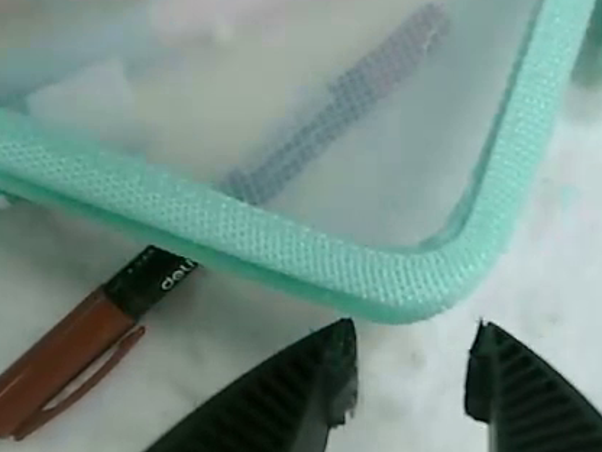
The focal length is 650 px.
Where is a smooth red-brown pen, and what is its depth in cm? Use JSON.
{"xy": [52, 355], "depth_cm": 14.6}
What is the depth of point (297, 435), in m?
0.101
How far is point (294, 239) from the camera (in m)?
0.123
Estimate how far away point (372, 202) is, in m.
0.165
